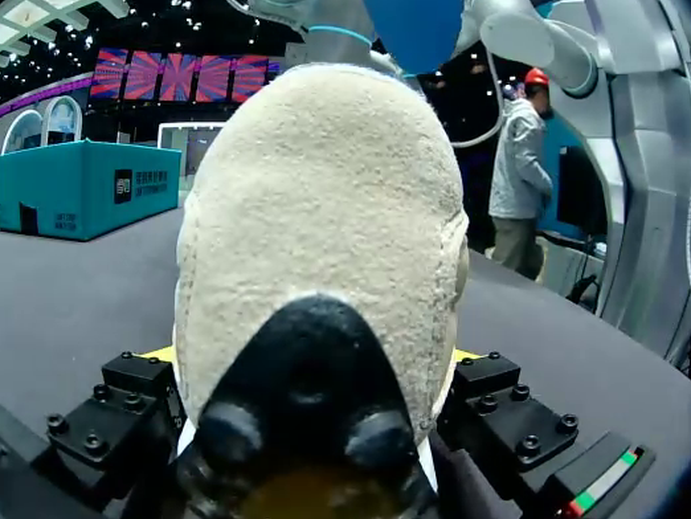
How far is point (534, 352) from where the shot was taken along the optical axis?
0.537ft

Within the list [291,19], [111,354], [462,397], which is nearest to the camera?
[462,397]

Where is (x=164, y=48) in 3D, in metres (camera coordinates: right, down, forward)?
(-3.871, -4.599, 3.832)

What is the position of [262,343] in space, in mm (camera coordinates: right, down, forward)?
(-14, 15, 46)

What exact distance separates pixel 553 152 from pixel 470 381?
2623 millimetres

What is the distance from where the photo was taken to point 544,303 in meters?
0.254

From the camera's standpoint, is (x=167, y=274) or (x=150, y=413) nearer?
(x=150, y=413)

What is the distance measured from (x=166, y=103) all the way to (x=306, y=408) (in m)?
6.791

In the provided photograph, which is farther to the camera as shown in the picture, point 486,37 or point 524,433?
point 486,37

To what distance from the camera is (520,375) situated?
5.51 inches

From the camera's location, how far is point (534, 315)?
224 mm

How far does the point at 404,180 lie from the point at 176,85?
680.4 centimetres

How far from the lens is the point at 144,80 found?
13.068 ft

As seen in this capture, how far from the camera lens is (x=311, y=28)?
296 millimetres

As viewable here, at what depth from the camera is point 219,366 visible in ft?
0.154

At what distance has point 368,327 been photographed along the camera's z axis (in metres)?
0.050

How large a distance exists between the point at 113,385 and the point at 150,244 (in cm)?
31.5

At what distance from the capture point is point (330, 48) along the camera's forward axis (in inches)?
12.49

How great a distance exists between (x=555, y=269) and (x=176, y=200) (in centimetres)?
135.0

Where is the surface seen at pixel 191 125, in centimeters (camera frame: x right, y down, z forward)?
(-334.3, -292.5, 494.7)

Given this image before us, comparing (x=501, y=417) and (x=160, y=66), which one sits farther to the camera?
(x=160, y=66)

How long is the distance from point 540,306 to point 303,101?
1.001 feet

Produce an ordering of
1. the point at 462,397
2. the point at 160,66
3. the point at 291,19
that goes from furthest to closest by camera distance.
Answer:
the point at 160,66
the point at 291,19
the point at 462,397
